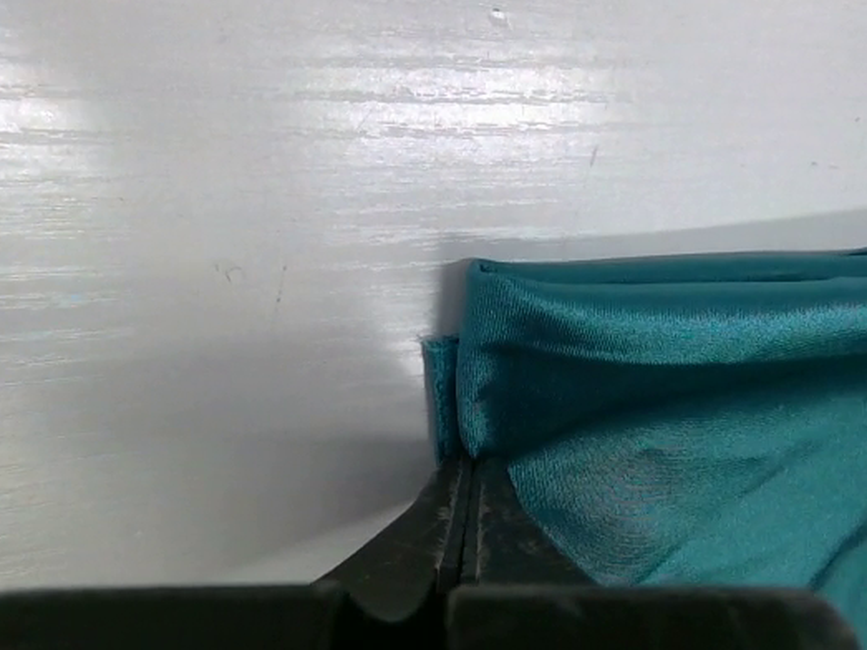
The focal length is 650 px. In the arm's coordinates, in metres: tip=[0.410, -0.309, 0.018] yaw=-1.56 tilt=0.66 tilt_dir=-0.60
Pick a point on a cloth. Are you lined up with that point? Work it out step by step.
Cloth: pixel (796, 420)
Going straight down, the gripper lands at: (467, 460)
Offset right in the image ≈ 0.106 m
Offset up in the image ≈ -0.008 m (as if seen from straight overhead; perspective puts the point's pixel above the landing spot)
Image right, in the arm's axes = (cos(yaw), sin(yaw)) = (cos(-1.56), sin(-1.56)) = (0.011, -1.000)
Image up, in the arm's axes = (-sin(yaw), cos(yaw)) = (1.000, 0.011)
Move = offset right * image right + offset up * image up = 0.106 * (0.011, -1.000) + (-0.008) * (1.000, 0.011) = (-0.007, -0.106) m
Goal = tip + move = (0.410, -0.309) + (-0.007, -0.106) = (0.403, -0.415) m
Length of the move = sqrt((-0.007)^2 + (-0.106)^2) = 0.106 m
Lined up (within 0.02 m)? 0.106 >= 0.02, so no
